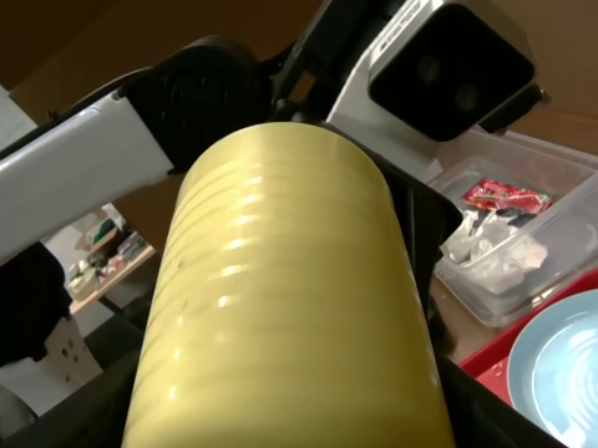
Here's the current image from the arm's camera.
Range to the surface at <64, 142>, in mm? 223 mm
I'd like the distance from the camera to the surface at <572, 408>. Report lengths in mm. 361 mm
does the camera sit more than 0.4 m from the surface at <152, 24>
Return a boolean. True
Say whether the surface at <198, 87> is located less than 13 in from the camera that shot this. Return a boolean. True
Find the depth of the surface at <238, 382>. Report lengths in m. 0.062 m
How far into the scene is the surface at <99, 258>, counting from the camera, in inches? 79.5 in
